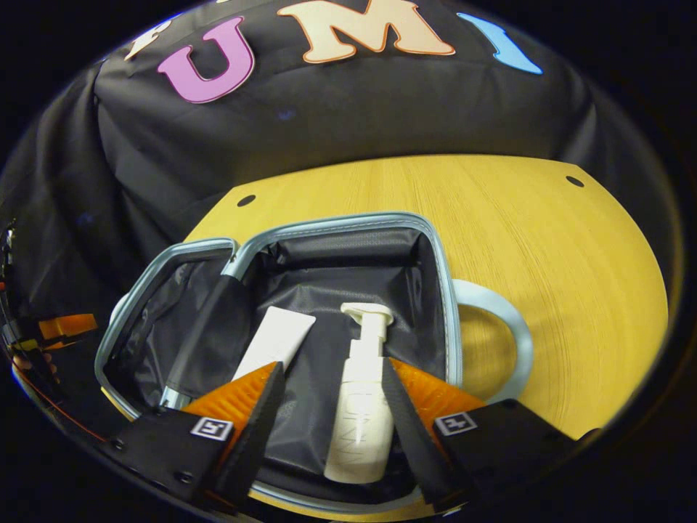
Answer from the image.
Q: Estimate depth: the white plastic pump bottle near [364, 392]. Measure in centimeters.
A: 12.6
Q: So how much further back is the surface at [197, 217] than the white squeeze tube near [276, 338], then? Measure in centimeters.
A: 43.8
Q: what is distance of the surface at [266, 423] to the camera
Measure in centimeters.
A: 8.0
